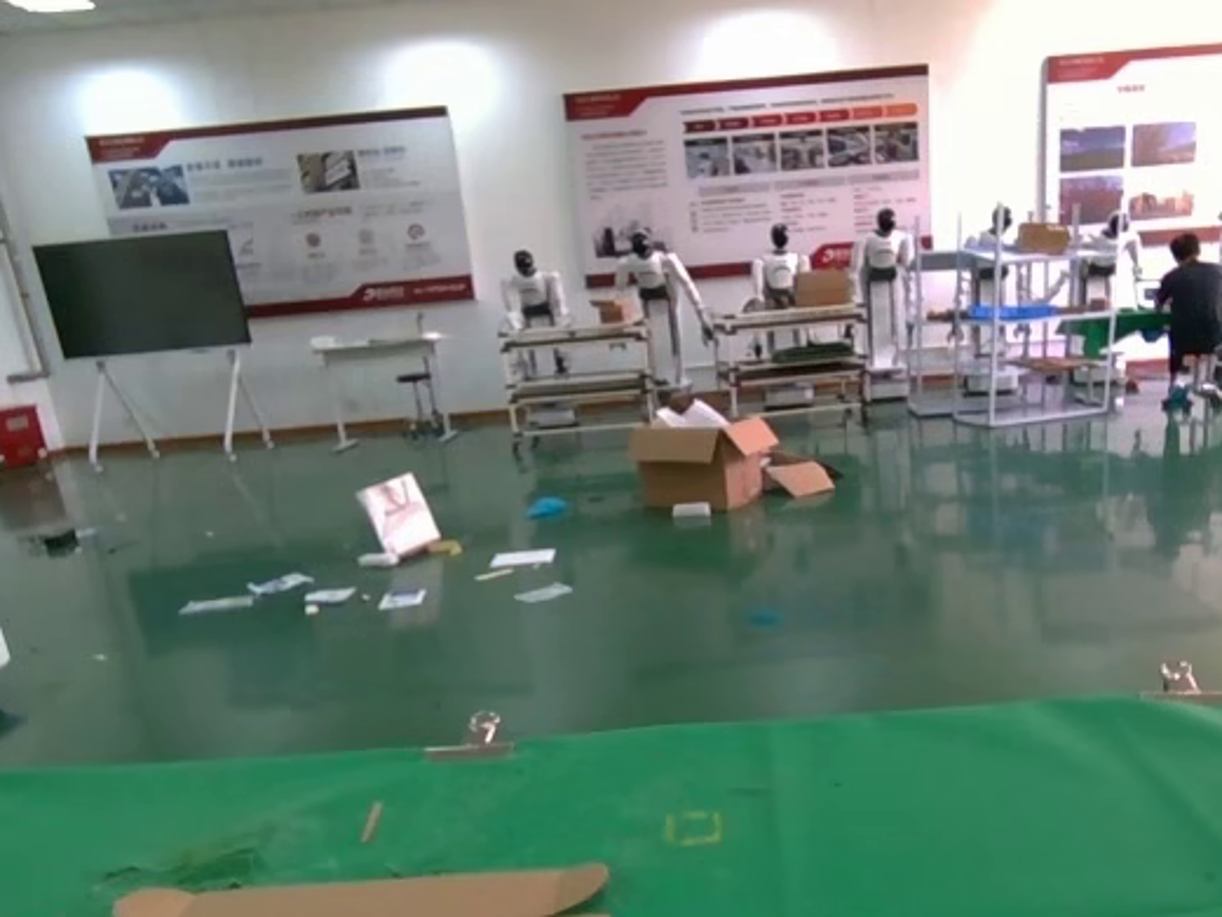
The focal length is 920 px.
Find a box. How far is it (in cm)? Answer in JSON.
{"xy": [686, 467], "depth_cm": 443.3}
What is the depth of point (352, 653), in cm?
329.5
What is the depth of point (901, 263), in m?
6.581
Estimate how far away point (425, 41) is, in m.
6.115
